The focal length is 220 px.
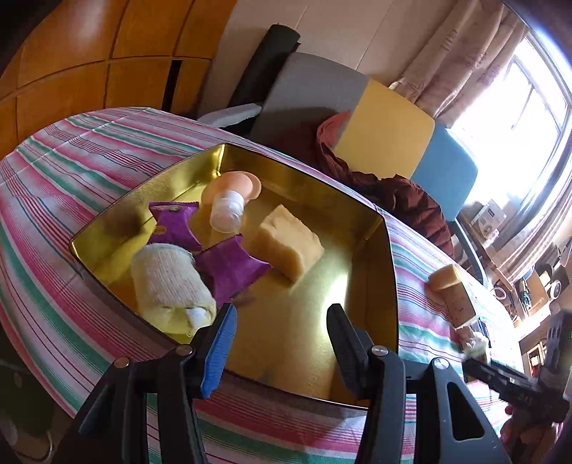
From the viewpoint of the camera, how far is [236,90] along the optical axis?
2.883ft

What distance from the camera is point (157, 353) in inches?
5.39

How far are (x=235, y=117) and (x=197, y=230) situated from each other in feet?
2.060

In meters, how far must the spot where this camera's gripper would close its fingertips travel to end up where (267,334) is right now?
0.068

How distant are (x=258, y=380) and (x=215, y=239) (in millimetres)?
153

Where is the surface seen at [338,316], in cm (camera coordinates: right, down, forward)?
(2.6, 3.1, 9.5)

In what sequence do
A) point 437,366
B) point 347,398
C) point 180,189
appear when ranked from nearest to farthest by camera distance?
point 437,366, point 347,398, point 180,189

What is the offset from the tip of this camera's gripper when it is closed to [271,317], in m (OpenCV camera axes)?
(-0.009, 0.029, 0.067)

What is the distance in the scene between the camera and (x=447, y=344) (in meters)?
0.251

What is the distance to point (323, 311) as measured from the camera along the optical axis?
221mm

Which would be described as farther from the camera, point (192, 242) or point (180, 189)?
point (180, 189)

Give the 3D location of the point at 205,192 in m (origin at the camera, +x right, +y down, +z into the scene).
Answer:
(-0.092, -0.069, 0.251)

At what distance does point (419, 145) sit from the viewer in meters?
0.782

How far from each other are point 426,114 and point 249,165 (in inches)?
38.23

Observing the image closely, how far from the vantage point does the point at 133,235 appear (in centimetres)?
19.7

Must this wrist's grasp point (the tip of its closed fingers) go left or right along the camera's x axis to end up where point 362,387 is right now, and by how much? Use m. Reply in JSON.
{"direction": "right", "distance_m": 0.028}

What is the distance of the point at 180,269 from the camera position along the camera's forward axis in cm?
15.1

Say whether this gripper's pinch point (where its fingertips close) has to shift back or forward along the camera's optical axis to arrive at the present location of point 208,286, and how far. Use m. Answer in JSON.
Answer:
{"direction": "forward", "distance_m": 0.037}

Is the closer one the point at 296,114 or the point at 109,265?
the point at 109,265

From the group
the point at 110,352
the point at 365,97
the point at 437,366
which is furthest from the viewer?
the point at 365,97

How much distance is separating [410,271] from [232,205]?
1.033ft

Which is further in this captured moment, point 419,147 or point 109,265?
point 419,147

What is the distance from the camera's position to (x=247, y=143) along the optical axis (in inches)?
17.18

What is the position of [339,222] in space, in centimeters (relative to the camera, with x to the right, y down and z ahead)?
(9.2, -4.1, 33.6)

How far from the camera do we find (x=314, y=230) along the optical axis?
0.307 metres

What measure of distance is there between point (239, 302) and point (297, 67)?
1026mm

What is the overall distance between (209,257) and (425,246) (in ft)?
1.618
